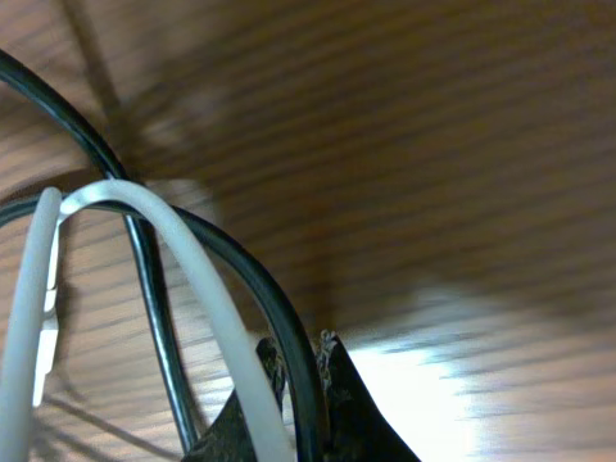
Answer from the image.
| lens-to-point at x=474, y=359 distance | 100 millimeters |
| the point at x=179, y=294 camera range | 104 millimeters |
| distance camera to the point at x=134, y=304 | 106 millimeters |
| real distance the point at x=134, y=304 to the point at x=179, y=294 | 13 millimeters |
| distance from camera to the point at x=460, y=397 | 103 millimeters |
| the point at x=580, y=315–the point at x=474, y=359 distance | 25 millimeters |
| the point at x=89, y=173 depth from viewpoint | 97 millimeters |
